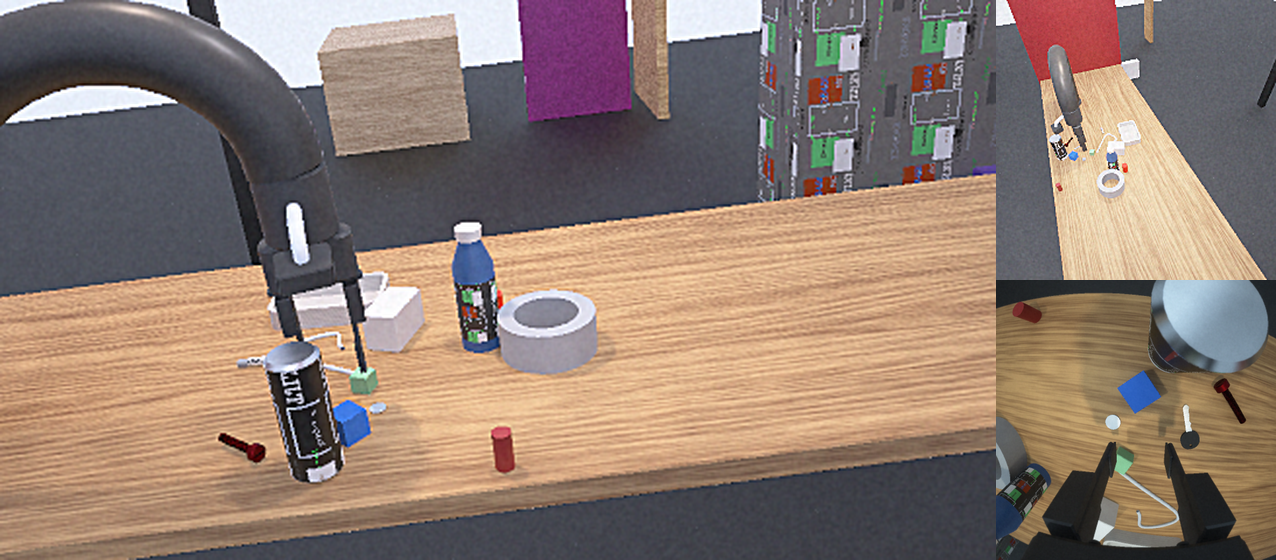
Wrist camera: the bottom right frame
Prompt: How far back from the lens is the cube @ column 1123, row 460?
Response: Around 190 millimeters.

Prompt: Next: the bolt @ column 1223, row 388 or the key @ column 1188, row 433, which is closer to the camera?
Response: The bolt.

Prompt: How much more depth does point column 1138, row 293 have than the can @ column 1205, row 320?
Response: Around 599 millimeters.

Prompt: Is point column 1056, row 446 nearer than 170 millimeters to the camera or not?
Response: No.

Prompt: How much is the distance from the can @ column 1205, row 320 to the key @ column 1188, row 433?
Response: Around 162 millimeters.

